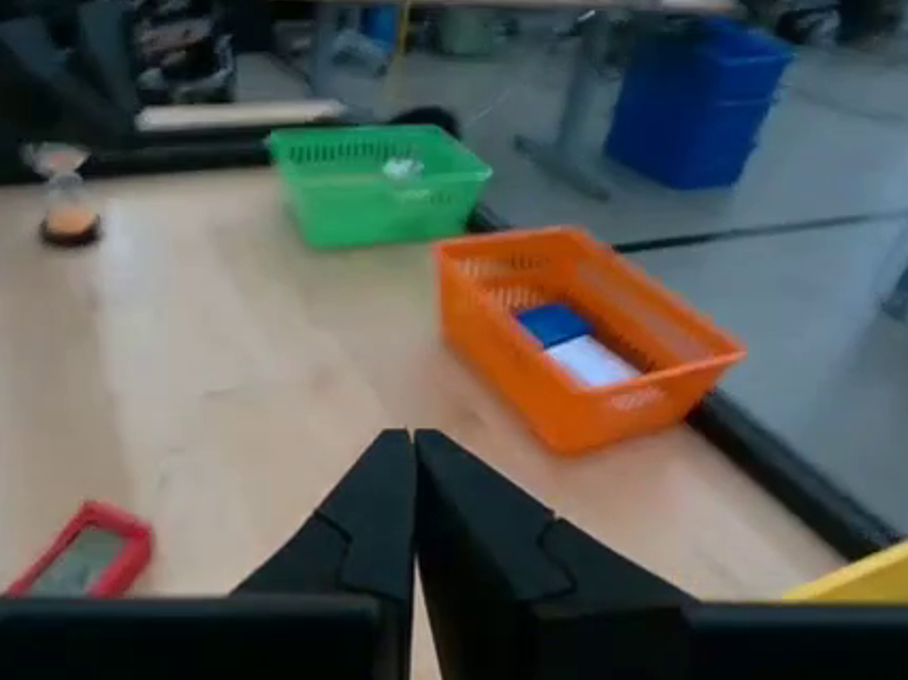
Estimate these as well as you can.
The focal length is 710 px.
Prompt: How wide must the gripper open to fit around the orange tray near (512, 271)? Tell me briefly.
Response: Approximately 154 millimetres.

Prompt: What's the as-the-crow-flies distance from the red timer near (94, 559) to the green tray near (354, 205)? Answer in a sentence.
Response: That's roughly 314 millimetres.

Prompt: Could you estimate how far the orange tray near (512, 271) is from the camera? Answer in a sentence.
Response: It's roughly 454 millimetres from the lens.

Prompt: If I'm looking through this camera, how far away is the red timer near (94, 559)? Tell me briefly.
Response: Close to 279 millimetres.

